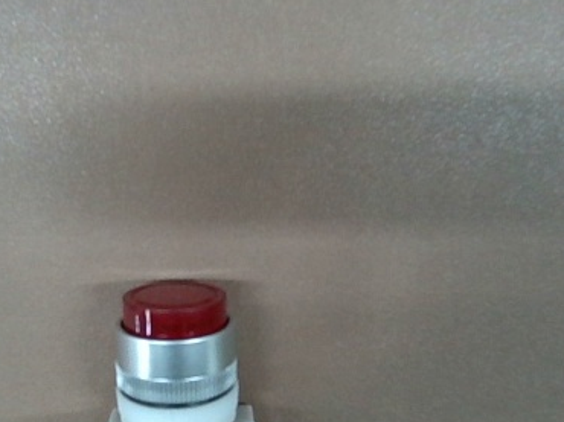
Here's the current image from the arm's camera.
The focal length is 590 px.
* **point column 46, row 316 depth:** 14.0 cm.
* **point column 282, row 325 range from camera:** 14.9 cm.
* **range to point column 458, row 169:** 14.8 cm.
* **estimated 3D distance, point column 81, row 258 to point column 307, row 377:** 6.5 cm.
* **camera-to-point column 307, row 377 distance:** 15.2 cm.
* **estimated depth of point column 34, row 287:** 13.9 cm.
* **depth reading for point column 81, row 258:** 13.9 cm.
